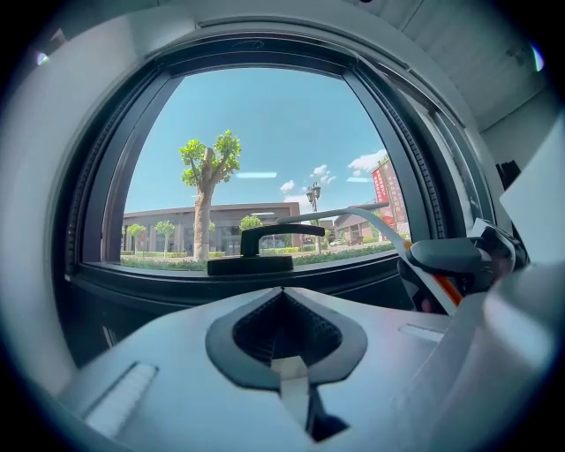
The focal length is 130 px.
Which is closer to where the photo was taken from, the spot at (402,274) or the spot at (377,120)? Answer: The spot at (402,274) is in front.
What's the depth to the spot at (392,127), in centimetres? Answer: Looks like 25cm.
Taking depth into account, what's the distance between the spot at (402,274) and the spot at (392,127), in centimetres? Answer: Somewhere around 39cm.
